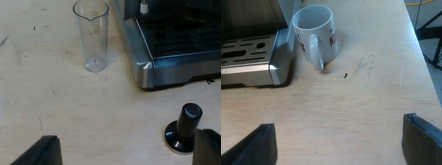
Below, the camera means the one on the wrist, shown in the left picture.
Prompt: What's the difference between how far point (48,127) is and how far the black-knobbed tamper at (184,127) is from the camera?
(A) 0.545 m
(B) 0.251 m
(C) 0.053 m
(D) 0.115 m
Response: (C)

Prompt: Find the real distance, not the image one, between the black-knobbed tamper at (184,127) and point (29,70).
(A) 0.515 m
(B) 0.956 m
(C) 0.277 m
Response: (C)

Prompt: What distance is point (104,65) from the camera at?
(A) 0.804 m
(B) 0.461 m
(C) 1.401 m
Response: (B)

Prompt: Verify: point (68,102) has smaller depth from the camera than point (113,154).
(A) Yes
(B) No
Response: (B)

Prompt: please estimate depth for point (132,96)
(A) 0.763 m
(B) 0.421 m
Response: (B)

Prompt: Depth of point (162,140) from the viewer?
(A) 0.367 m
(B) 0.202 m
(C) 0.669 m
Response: (A)

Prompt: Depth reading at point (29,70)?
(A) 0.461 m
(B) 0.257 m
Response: (A)

